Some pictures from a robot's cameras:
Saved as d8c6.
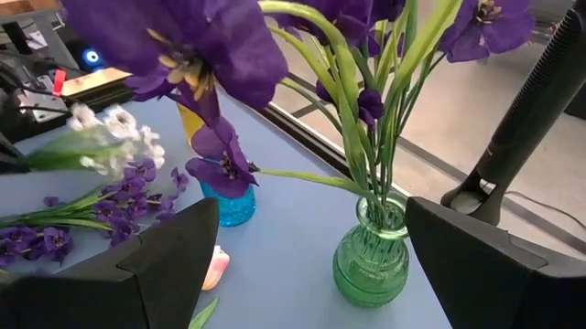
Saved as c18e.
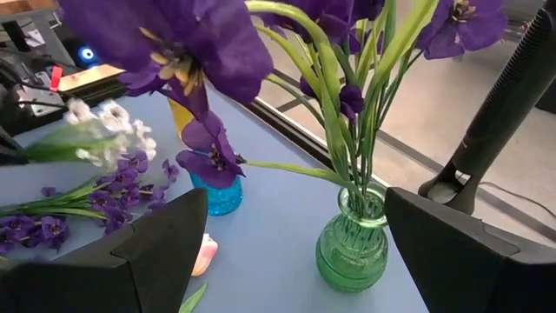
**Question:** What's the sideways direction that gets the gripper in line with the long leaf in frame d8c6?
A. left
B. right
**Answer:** A

